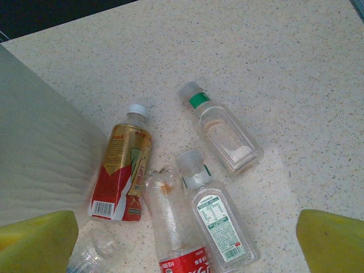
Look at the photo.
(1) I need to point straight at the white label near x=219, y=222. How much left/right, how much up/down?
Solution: right 1.7 in / down 5.4 in
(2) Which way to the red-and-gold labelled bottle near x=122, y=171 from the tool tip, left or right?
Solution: left
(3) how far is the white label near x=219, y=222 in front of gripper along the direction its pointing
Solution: 5.0 in
